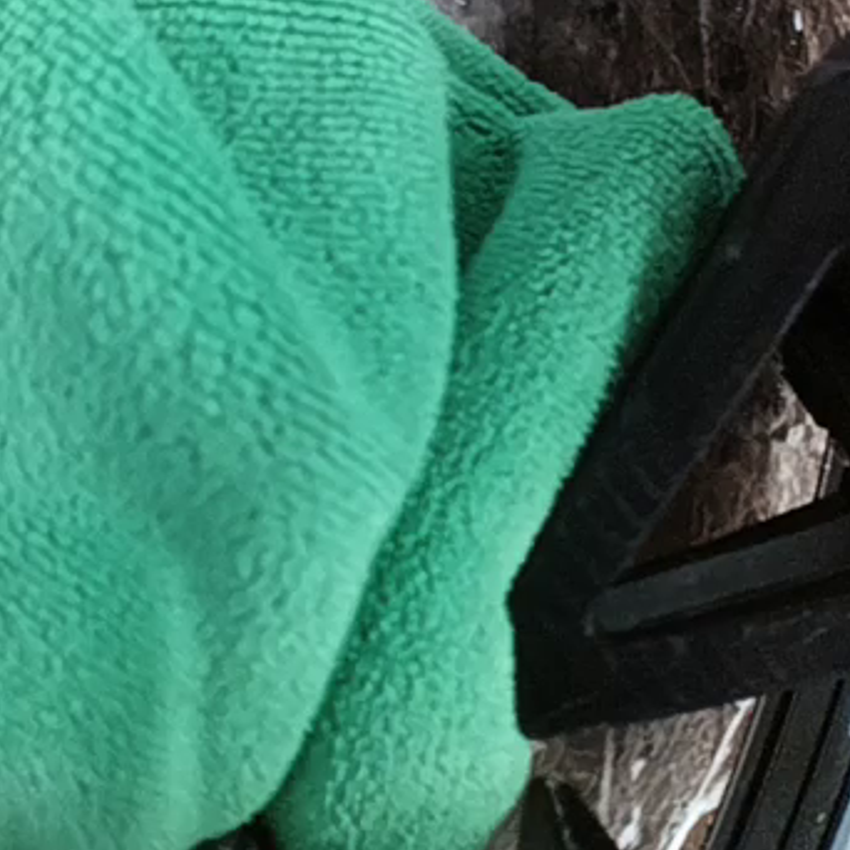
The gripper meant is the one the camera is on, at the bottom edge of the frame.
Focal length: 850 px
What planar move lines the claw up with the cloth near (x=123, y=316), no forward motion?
2.2 centimetres to the left, 6.4 centimetres up
